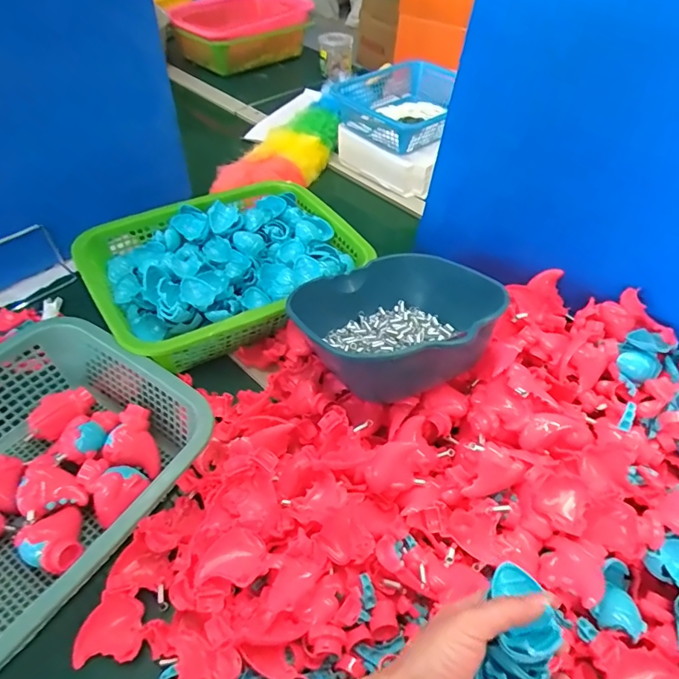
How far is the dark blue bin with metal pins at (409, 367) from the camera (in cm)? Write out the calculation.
Edges: (315, 352), (505, 289)
Physical span: about 22.6 cm
Span in the image = sqrt((505 - 315)^2 + (352 - 289)^2) = 200 px
Focal length: about 490 px
Depth = focal length * physical span / span in the image = 490 * 22.6 / 200 = 55.4 cm
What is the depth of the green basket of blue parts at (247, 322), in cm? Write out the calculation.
Edges: (105, 323), (352, 226)
Physical span: about 36.2 cm
Span in the image = sqrt((352 - 105)^2 + (323 - 226)^2) = 265 px
Depth = focal length * physical span / span in the image = 490 * 36.2 / 265 = 66.9 cm
